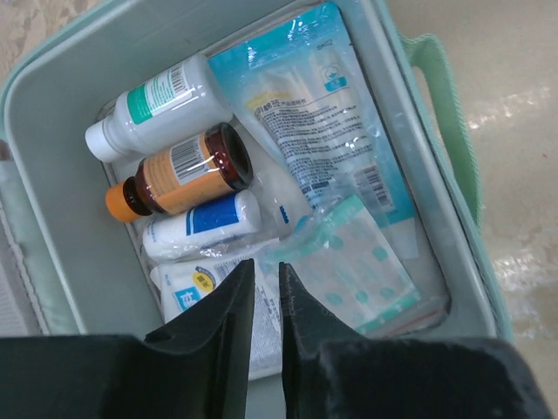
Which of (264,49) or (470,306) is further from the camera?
(264,49)

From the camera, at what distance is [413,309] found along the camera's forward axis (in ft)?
0.70

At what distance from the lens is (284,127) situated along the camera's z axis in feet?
0.68

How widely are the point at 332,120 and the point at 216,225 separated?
0.326 ft

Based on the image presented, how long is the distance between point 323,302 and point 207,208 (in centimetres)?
9.5

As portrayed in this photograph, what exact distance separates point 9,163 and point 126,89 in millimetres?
88

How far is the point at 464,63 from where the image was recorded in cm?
21.4

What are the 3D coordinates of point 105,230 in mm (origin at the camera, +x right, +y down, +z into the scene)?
(-125, 13, 236)

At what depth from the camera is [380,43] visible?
0.491 feet

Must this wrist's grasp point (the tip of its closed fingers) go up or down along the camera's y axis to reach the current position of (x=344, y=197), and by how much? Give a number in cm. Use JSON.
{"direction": "up", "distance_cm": 3.3}

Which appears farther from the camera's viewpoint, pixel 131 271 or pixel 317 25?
pixel 131 271

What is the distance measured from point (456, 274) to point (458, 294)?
0.02 m

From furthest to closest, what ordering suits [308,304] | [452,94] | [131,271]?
[131,271]
[452,94]
[308,304]

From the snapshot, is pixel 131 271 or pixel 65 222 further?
pixel 131 271

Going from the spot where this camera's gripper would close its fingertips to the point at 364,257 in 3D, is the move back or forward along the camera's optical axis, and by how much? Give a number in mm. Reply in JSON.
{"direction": "forward", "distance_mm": 47}

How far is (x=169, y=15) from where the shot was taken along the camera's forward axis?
7.46 inches

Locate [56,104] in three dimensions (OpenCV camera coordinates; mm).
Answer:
(-146, -69, 215)

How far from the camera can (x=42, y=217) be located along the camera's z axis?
198 millimetres

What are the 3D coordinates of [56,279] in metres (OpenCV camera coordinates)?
(-0.135, 0.040, 0.198)

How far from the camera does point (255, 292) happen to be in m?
0.23

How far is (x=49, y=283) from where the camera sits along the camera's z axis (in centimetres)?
19.7

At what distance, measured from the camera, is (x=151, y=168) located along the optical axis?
0.704 feet

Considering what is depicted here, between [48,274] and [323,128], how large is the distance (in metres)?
0.19

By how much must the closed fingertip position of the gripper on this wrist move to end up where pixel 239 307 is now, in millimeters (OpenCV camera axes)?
(-4, 2, -55)

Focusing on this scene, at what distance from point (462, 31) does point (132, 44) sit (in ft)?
0.67

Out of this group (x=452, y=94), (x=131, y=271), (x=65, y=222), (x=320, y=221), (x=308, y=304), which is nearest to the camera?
(x=308, y=304)

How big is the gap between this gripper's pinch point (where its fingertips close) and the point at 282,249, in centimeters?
5.7
